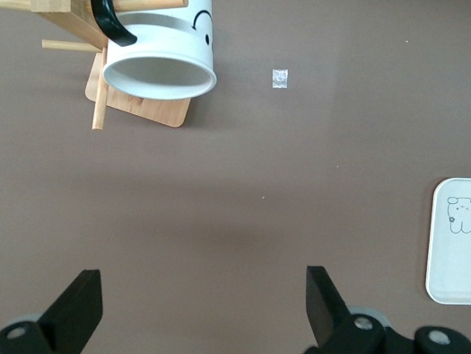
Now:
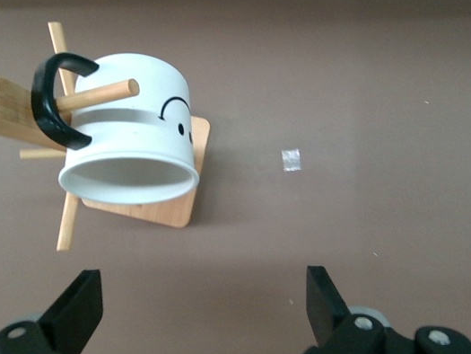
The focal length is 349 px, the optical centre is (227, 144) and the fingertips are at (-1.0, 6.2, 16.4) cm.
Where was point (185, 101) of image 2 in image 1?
[210, 14]
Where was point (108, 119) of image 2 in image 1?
[150, 23]
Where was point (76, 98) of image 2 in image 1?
[133, 1]
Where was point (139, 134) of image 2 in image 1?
[176, 39]
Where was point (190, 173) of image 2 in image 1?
[211, 78]
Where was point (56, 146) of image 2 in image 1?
[96, 40]
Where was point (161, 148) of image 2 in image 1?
[193, 54]
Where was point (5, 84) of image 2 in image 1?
out of view
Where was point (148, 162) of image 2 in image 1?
[182, 64]
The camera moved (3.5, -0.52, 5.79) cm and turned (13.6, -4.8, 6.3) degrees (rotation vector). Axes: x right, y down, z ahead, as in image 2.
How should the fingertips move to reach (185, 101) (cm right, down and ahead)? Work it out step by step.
Same point in image 1: (210, 14)
Lens distortion: small
Without the rotation = (210, 14) rotated by (-13.6, 4.8, -6.3) degrees = (231, 103)
Disparity in x = 231 - 185 = 46 px
Pixels from centre = 231 - 227 = 4 px
Depth = (focal length · move right - pixels from centre · move ahead) / disparity = (349 · 3.5 - 4 · 5.79) / 46 = (1221.5 - 23.16) / 46 = 1198.34 / 46 = 26.1 cm
Right of the camera = (x - centre x) · depth / focal length = (185 - 227) · 26.1 / 349 = -3.1 cm
Down from the camera = (y - centre y) · depth / focal length = (101 - 144) · 26.1 / 349 = -3.2 cm
Offset = (right, down, depth) - fingertips = (-3.1, -3.2, 26.1) - (-1.0, 6.2, 16.4) = (-2.1, -9.4, 9.7) cm
Is that point where the fingertips would close? no
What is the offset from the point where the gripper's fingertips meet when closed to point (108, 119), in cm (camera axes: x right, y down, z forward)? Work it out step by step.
Same point in image 1: (150, 23)
Lens distortion: small
Without the rotation = (150, 23) rotated by (-13.6, 4.8, -6.3) degrees = (176, 118)
Disparity in x = 176 - 108 = 68 px
Pixels from centre = 176 - 227 = -51 px
Depth = (focal length · move right - pixels from centre · move ahead) / disparity = (349 · 3.5 - (-51) · 5.79) / 68 = (1221.5 - (-295.29)) / 68 = 1516.79 / 68 = 22.3 cm
Right of the camera = (x - centre x) · depth / focal length = (108 - 227) · 22.3 / 349 = -7.6 cm
Down from the camera = (y - centre y) · depth / focal length = (119 - 144) · 22.3 / 349 = -1.6 cm
Offset = (right, down, depth) - fingertips = (-7.6, -1.6, 22.3) - (-1.0, 6.2, 16.4) = (-6.6, -7.8, 5.9) cm
Is that point where the fingertips would close? no
